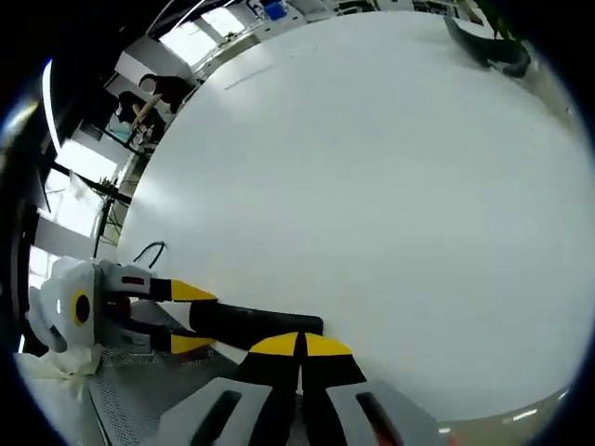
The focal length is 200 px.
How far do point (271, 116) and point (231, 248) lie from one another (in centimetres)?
20.7

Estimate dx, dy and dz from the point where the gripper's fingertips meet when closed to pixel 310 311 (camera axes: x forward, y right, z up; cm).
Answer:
(2.0, -0.3, -0.3)

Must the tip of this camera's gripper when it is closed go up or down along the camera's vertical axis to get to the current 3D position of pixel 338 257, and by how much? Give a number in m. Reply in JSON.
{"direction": "up", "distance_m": 0.040}

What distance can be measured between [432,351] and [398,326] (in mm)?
35

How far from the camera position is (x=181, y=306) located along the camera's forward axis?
21.8 cm

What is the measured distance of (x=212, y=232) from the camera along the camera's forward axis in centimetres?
23.4

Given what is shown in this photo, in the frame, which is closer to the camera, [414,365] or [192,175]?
[414,365]

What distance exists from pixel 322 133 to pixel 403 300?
0.187 metres

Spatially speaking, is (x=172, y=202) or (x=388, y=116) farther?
(x=172, y=202)

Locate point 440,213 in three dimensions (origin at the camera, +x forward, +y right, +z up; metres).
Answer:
(0.122, 0.108, 0.019)

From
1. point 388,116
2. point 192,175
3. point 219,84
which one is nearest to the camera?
point 388,116

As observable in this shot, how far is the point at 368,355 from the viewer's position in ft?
0.383

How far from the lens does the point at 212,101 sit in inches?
17.92

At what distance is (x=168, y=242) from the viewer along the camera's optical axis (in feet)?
0.952

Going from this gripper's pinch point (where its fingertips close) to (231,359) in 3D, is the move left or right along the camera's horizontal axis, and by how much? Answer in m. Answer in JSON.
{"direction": "left", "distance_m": 0.079}

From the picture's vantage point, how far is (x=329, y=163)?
0.181m

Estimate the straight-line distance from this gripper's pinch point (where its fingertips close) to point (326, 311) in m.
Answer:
0.018

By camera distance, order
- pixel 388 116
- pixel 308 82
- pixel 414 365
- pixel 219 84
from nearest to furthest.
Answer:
pixel 414 365 → pixel 388 116 → pixel 308 82 → pixel 219 84

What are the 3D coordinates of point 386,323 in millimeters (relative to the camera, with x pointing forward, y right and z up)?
(119, 61, -61)

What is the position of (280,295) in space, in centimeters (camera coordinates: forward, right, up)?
(16.4, -1.6, -5.0)

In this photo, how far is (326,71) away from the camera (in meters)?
0.243

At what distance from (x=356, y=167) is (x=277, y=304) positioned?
0.141 meters

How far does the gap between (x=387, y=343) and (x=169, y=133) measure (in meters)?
0.951

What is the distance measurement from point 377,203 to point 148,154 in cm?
216.3

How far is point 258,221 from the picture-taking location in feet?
0.658

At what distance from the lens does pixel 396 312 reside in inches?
4.66

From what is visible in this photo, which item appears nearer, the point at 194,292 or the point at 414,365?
the point at 414,365
